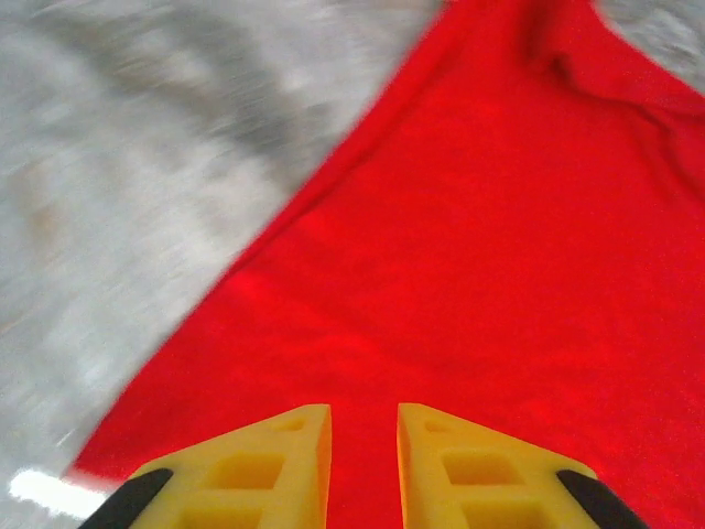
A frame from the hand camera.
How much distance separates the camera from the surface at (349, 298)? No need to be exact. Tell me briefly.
Around 0.23 m.
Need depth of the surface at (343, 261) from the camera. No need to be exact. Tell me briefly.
0.23 m, roughly.
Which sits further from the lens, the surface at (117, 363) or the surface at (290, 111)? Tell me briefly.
Farther: the surface at (290, 111)
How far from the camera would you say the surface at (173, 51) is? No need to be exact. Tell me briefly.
About 0.21 m.
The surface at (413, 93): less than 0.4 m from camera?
Yes.
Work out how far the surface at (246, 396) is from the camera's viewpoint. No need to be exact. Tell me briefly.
Approximately 0.21 m.
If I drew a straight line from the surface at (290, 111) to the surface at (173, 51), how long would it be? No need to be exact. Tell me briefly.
approx 0.06 m
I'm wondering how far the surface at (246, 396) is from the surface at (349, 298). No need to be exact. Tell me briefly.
About 0.07 m apart.
